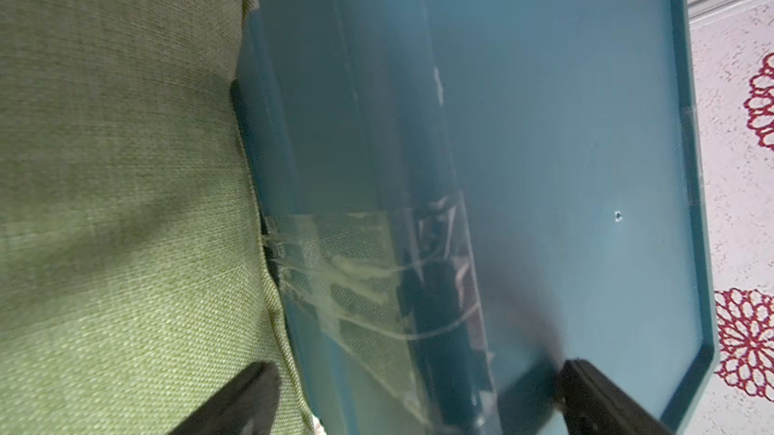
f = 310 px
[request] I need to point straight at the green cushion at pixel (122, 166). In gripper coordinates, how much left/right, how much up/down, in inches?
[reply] left by 4.4, then up by 1.8
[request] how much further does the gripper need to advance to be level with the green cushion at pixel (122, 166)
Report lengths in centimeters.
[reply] 4.7
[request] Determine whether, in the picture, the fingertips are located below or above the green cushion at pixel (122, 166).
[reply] below
